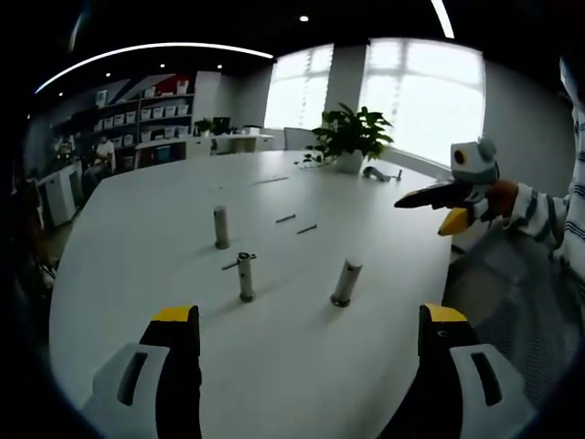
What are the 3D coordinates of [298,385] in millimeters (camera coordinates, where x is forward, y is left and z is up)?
(127, 6, -142)

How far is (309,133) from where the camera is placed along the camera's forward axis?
5.902 feet

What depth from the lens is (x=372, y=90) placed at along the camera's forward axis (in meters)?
2.139

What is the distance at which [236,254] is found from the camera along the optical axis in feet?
0.916

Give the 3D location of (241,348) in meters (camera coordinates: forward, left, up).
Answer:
(0.152, 0.062, -0.121)

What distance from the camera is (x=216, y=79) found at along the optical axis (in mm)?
3724

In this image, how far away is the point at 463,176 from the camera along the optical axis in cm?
22.3

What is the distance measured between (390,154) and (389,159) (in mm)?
77

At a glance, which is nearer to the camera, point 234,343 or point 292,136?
point 234,343

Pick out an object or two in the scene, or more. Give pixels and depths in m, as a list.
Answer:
- pins (220, 228): 0.270 m

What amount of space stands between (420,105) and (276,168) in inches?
88.52

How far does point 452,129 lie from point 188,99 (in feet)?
17.855

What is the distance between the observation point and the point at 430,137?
1867mm

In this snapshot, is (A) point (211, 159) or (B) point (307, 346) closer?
(B) point (307, 346)

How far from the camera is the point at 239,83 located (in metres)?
4.182

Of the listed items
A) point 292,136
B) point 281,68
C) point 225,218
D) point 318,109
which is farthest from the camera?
point 281,68

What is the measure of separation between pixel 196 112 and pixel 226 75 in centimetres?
139.2

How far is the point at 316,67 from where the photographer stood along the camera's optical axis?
2.649m
